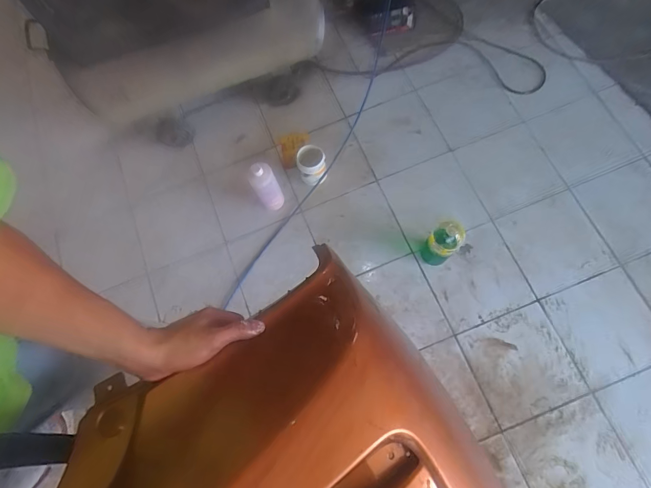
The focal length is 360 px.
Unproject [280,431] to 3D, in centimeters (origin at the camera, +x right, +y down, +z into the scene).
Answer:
(-4.3, 17.9, 34.3)

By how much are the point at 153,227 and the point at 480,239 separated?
121.6 cm

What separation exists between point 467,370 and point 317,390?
98.1 centimetres

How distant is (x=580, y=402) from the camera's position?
3.772 ft

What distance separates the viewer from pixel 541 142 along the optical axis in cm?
141.5

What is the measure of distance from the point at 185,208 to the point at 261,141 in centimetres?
38.3

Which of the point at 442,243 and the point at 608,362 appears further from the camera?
the point at 608,362

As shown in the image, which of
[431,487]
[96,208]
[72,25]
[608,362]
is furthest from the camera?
[96,208]

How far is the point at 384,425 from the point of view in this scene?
36.7 cm

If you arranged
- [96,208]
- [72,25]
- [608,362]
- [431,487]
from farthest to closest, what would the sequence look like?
[96,208]
[608,362]
[72,25]
[431,487]

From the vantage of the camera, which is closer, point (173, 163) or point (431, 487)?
point (431, 487)

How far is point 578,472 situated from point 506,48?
163.5 cm

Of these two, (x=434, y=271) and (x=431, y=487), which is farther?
(x=434, y=271)

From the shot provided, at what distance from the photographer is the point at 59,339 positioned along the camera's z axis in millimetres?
360

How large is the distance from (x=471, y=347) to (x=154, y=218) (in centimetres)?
122.9

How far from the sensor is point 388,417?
371 millimetres

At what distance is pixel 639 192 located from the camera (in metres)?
1.401

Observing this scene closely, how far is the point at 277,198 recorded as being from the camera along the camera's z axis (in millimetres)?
1256

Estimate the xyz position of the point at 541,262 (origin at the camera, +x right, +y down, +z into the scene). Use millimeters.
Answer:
(793, 69, 1317)

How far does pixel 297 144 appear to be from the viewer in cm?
138.7

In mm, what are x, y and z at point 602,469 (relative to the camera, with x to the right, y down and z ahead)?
(844, 689, 1095)

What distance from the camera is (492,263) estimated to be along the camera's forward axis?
1.272 metres
